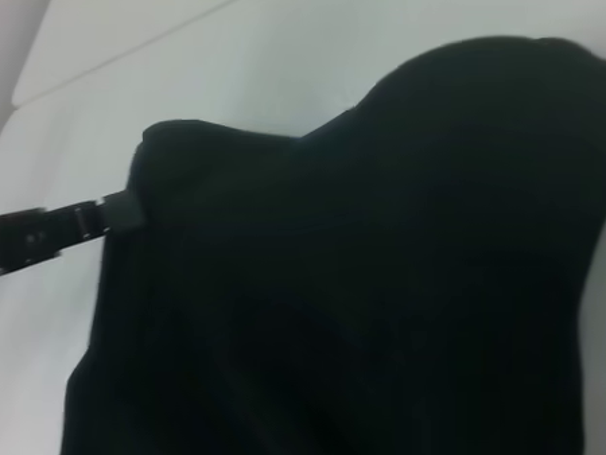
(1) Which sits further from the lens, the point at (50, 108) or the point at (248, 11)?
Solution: The point at (50, 108)
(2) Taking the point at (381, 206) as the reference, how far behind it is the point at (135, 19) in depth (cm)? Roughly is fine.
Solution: 36 cm
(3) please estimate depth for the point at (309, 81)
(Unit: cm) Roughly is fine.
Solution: 43 cm
